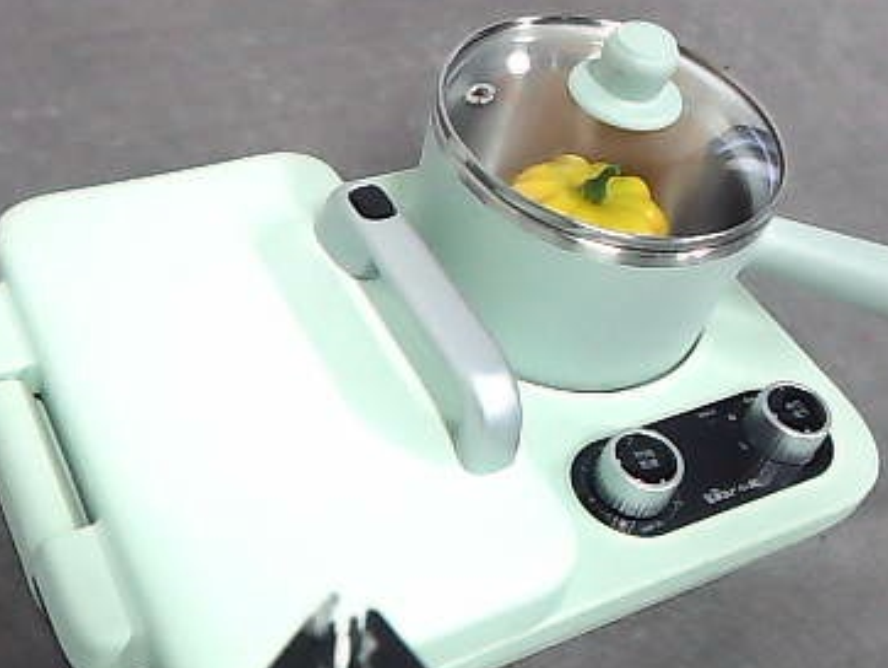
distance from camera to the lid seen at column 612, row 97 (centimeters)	46.5
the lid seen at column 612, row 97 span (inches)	5.9
